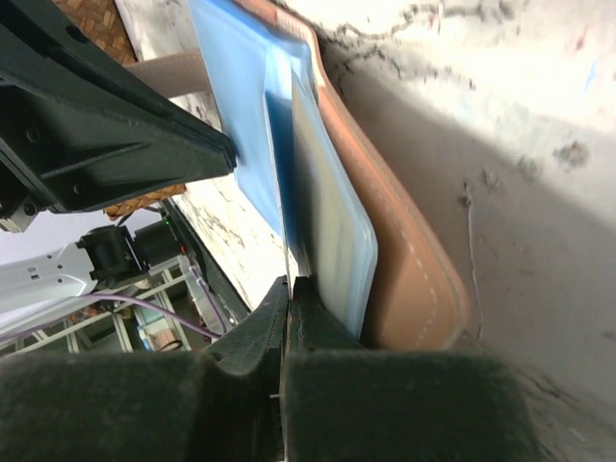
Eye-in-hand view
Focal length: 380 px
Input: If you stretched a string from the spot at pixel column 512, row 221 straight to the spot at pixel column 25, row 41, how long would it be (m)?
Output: 0.182
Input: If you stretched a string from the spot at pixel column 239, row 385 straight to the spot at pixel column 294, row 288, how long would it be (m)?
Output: 0.084
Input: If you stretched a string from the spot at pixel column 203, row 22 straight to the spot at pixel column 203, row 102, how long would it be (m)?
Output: 0.087
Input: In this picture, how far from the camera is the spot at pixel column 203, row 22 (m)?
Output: 0.133
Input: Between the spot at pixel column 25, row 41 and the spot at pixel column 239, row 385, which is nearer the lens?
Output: spot at pixel column 239, row 385
